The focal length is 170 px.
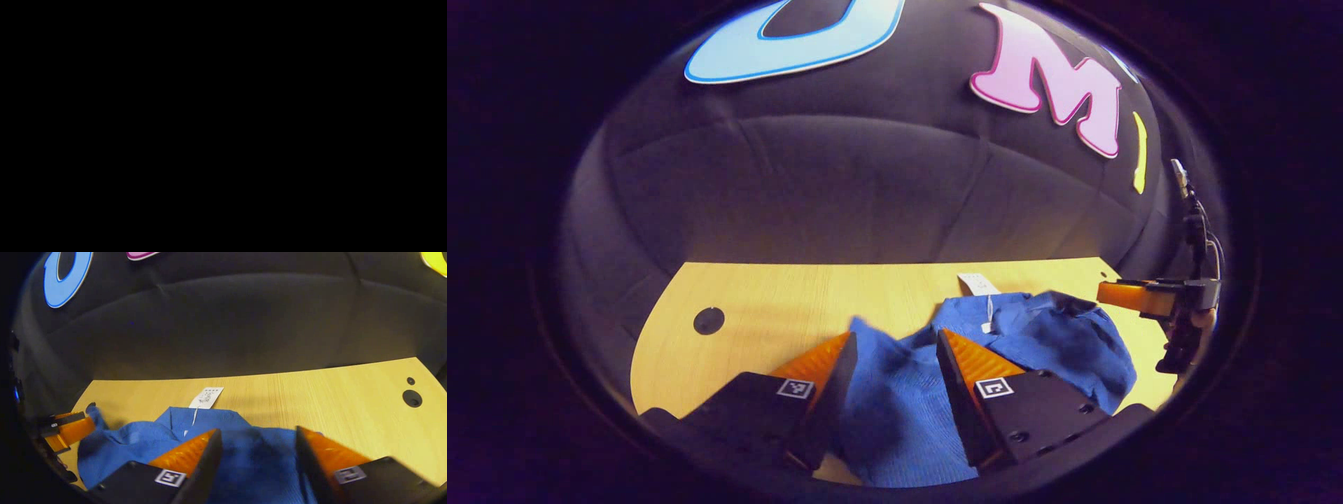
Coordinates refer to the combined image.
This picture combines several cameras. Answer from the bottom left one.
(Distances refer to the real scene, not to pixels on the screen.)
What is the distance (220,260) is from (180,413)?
30.3 centimetres

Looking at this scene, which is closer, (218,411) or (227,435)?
(227,435)

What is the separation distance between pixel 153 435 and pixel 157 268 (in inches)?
12.81

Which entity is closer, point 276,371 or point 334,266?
point 334,266

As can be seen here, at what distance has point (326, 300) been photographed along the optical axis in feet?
0.657

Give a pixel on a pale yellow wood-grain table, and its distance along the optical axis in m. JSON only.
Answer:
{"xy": [355, 406], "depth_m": 0.232}

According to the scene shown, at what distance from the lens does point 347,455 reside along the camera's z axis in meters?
0.080

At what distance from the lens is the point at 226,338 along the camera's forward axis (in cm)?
30.3

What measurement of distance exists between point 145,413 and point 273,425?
0.900 feet

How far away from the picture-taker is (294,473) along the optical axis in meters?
0.170

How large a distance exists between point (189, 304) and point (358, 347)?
1.129 ft

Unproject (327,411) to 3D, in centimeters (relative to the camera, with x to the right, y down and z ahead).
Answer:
(17.7, 7.3, 24.9)

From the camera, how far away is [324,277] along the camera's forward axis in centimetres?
17.0

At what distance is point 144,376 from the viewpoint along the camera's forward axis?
1.449ft

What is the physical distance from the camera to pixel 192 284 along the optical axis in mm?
223

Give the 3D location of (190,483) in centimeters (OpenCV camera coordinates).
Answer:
(-2.1, 6.5, 7.4)

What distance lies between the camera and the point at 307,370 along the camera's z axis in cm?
34.2
